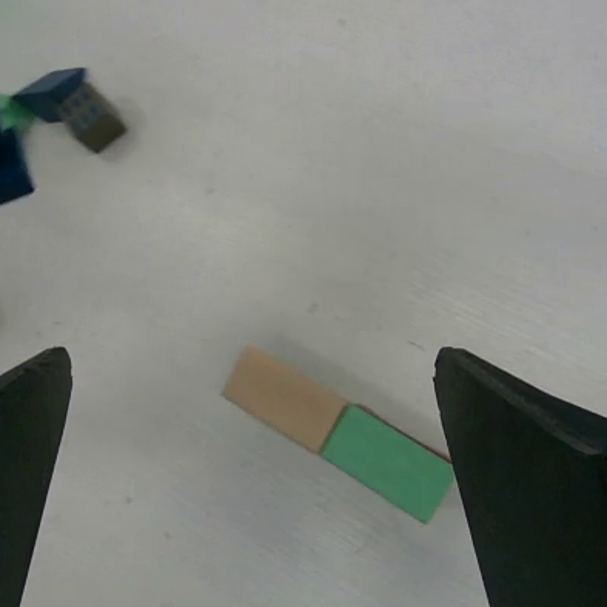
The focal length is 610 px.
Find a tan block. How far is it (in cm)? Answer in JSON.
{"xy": [284, 399], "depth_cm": 30.1}
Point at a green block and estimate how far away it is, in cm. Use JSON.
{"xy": [387, 462], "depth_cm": 28.3}
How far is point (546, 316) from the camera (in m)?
0.315
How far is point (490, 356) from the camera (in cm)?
31.9
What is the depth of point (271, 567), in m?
0.328
